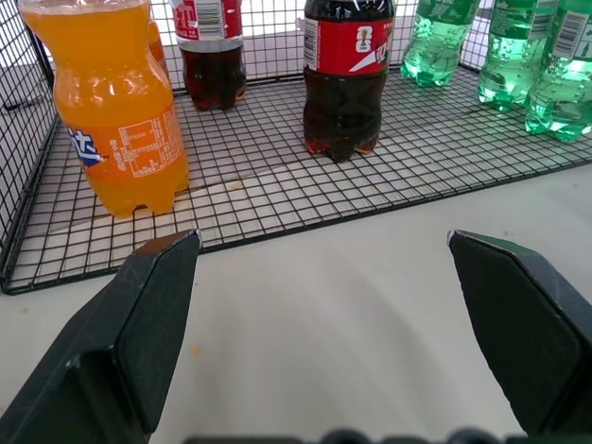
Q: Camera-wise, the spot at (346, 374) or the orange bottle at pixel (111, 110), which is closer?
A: Pretty sure it's the spot at (346, 374).
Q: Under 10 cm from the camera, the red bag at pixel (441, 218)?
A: The camera can't see the red bag from here.
